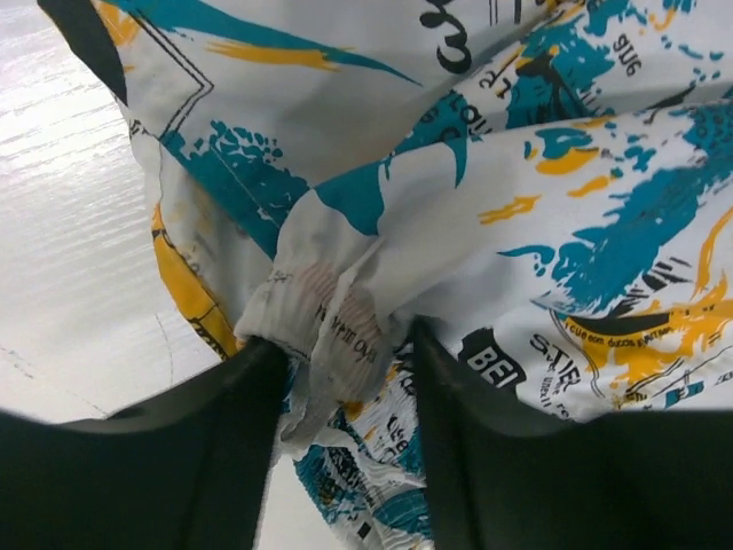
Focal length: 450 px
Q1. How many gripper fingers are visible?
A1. Two gripper fingers are visible.

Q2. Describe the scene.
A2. A piece of white fabric printed with teal and yellow splashes and black lettering lies crumpled on a pale surface. Two dark, blurry gripper fingers reach in from the bottom of the view, close to a bunched-up part of the fabric.

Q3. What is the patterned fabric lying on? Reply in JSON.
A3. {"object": "patterned fabric", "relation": "on", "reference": "pale surface"}

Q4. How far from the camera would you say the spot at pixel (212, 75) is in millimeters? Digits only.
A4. 124

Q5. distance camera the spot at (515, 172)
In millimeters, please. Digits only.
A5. 124

